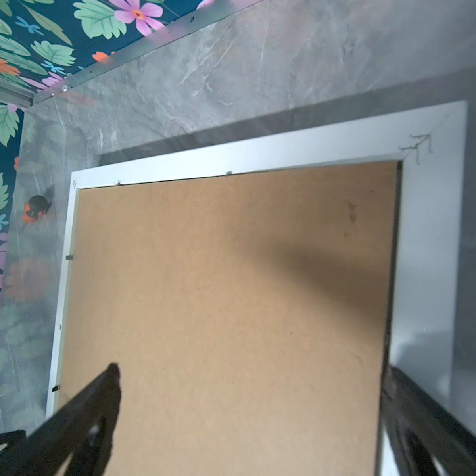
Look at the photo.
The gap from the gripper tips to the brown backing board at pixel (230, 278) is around 7 cm.
